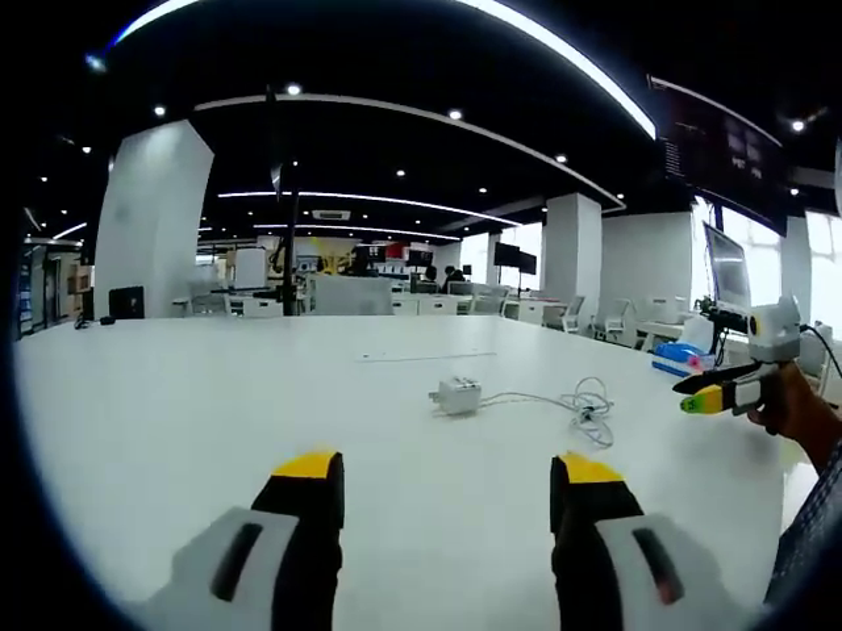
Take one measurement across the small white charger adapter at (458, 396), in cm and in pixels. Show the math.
True span ≈ 5.7 cm
Opposite edges: (429, 396), (480, 396)
Apparent span = 480 − 429 = 51 px
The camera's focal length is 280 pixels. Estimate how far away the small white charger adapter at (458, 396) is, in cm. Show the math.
Depth = focal length × true span / apparent span = 280 × 5.7 / 51 = 31.3 cm
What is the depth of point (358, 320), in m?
0.986
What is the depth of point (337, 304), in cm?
148.5
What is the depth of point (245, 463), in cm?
16.4
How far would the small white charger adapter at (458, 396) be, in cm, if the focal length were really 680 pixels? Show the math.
Depth = focal length × true span / apparent span = 680 × 5.7 / 51 = 76.0 cm
